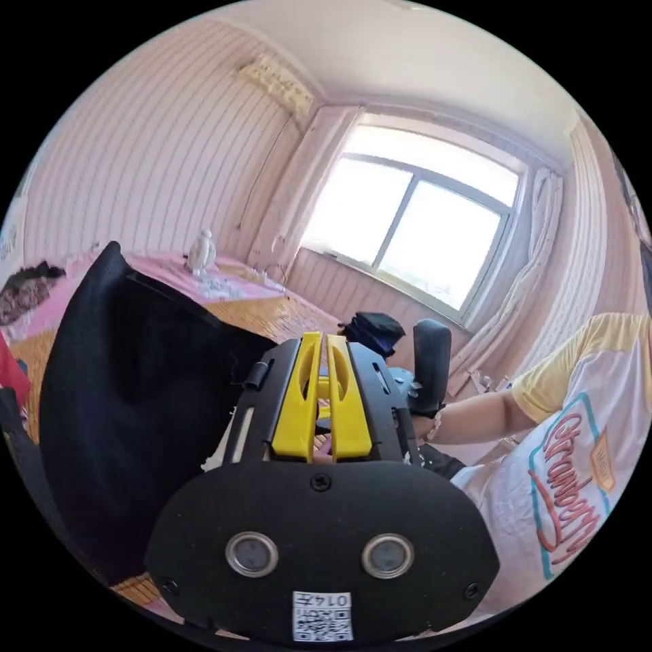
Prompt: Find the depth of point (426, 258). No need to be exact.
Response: 175 cm.

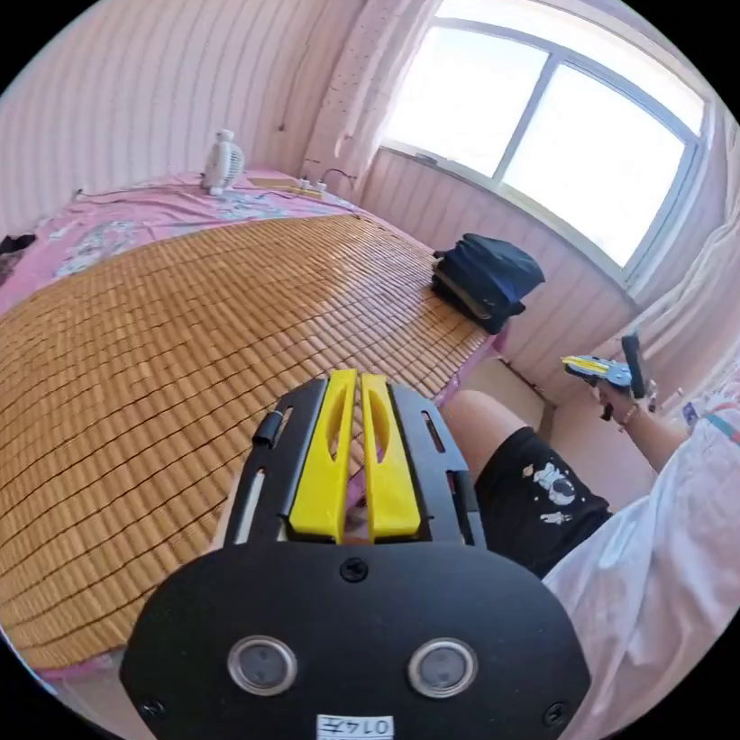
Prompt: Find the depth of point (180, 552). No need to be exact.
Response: 19 cm.

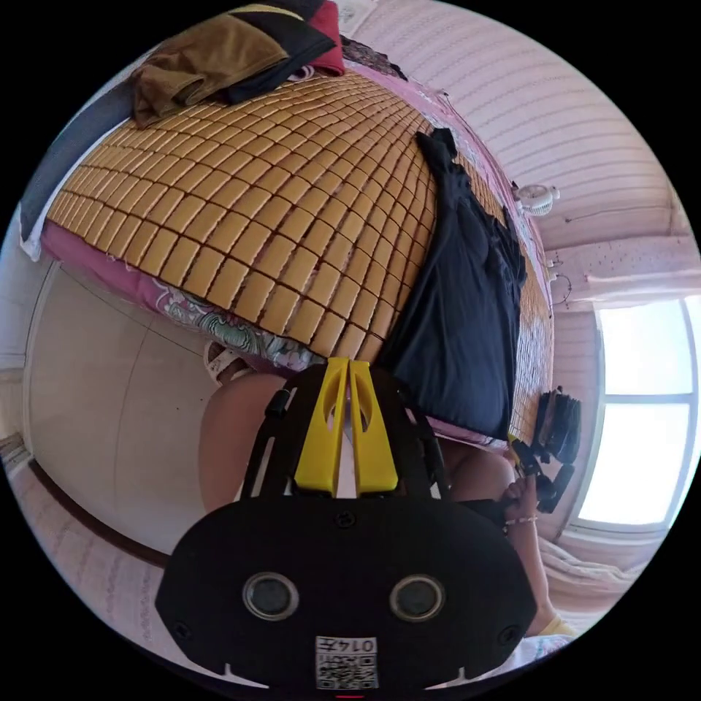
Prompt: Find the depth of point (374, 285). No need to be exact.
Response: 22 cm.

